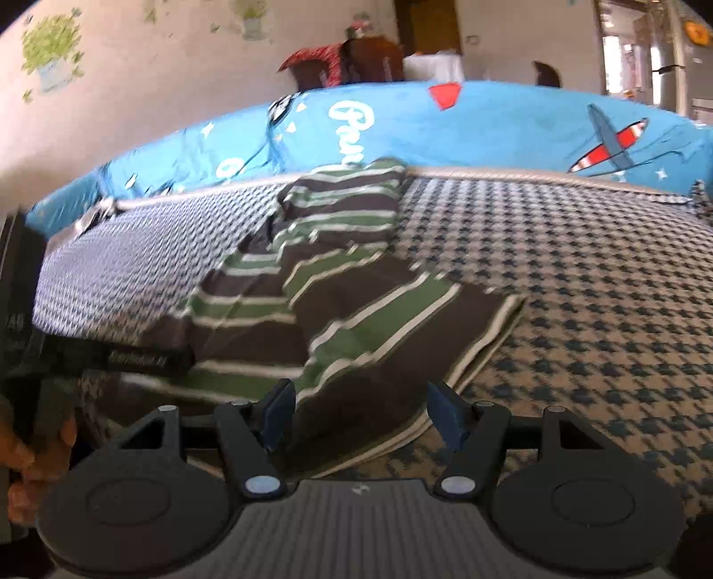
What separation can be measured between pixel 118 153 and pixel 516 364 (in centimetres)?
170.4

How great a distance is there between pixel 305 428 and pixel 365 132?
537 mm

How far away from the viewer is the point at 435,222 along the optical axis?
373 millimetres

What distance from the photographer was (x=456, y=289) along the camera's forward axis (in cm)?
25.8

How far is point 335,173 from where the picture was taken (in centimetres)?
48.7

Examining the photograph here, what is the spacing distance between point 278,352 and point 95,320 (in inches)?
11.59

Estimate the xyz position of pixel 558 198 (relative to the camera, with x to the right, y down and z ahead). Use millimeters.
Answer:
(278, -155, 386)

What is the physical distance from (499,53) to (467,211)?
406.2 centimetres

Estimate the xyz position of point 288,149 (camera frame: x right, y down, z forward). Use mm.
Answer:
(-141, -317, 597)

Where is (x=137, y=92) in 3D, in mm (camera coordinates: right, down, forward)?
(-1063, -1042, 1068)

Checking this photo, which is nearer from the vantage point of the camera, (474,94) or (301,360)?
(301,360)

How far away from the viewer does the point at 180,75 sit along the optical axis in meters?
1.21

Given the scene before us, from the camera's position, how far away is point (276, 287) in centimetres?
30.5

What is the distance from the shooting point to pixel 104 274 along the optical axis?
44.7cm

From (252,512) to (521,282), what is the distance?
269 mm

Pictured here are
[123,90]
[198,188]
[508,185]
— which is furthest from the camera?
[123,90]

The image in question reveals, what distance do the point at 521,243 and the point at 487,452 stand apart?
0.967ft

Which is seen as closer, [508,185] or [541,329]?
[541,329]

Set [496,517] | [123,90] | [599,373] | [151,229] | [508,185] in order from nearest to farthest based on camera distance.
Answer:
[496,517]
[599,373]
[508,185]
[151,229]
[123,90]

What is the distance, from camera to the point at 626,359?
0.552 feet

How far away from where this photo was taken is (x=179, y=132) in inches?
26.71

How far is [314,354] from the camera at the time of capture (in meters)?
0.21

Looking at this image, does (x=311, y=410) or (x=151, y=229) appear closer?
(x=311, y=410)
